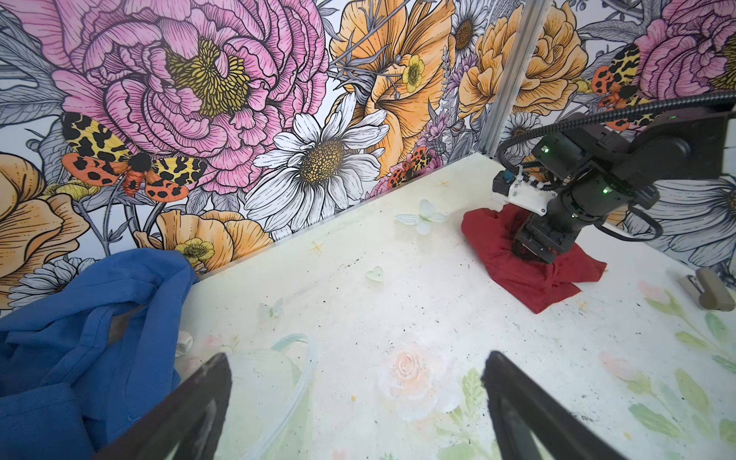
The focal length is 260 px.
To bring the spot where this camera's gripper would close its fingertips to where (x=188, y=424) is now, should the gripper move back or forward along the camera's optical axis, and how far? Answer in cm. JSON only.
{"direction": "back", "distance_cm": 2.2}

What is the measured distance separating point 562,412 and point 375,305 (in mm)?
396

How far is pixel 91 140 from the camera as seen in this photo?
324 millimetres

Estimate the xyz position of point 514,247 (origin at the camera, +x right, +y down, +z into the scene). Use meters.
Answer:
(0.286, 0.043, 0.478)

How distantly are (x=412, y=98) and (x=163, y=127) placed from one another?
0.46 meters

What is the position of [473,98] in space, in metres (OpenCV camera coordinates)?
(0.306, -0.312, 0.692)

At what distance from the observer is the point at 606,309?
1.451 ft

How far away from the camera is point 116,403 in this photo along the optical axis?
0.935 feet

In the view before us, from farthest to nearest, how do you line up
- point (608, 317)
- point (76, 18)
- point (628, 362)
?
point (608, 317) → point (628, 362) → point (76, 18)

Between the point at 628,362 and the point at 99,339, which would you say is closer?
the point at 99,339

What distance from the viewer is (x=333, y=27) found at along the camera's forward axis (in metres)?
0.41

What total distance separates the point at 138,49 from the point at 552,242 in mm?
614

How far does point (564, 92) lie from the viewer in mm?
630

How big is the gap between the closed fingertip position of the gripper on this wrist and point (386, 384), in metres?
0.32

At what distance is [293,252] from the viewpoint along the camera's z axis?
0.53m

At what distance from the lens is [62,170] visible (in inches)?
12.78

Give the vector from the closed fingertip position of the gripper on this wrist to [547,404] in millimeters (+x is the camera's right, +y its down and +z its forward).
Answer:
(50, -6, -26)

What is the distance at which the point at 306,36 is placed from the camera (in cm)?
39.3

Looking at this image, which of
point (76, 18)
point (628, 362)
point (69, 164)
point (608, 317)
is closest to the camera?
point (76, 18)

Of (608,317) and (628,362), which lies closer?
(628,362)

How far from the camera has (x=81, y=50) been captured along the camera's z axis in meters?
0.28

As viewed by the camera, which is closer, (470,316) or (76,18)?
(76,18)

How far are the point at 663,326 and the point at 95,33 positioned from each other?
0.87 meters

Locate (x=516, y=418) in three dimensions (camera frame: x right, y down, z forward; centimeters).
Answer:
(4.9, 5.7, 8.0)

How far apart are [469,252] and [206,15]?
55.2 centimetres

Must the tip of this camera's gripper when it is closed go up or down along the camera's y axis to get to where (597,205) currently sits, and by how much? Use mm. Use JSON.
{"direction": "up", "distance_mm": 72}
